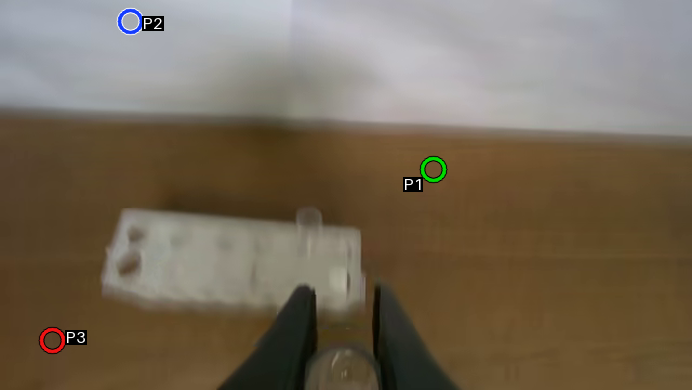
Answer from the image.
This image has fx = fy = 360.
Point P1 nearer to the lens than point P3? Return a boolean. false
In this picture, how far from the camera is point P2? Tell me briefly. Somewhere near 28.7 cm.
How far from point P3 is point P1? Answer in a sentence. My estimate is 39.6 cm.
